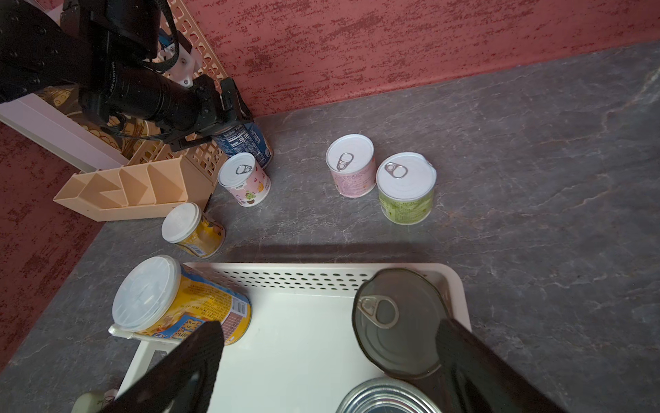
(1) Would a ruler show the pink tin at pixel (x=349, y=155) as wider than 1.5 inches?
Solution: Yes.
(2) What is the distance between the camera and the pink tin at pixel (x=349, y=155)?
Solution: Depth: 358 millimetres.
